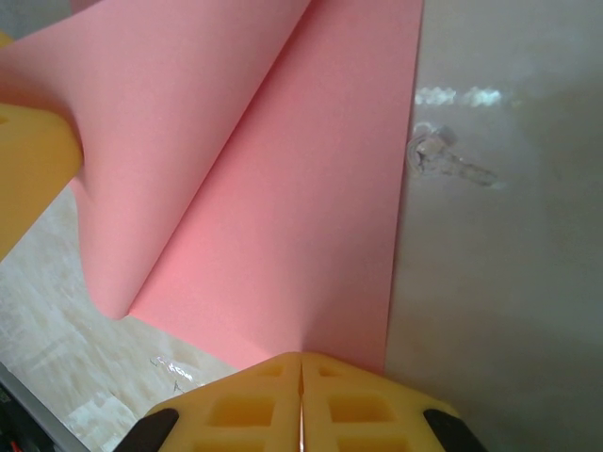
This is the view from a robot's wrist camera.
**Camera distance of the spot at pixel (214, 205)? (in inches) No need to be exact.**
Approx. 4 in

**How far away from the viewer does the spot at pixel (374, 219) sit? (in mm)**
Approx. 68 mm

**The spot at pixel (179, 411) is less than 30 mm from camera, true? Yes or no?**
No

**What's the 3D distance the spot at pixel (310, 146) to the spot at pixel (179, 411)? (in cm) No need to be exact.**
Approx. 5 cm

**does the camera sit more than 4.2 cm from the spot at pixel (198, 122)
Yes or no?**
Yes

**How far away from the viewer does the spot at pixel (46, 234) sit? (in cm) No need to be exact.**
Approx. 17 cm

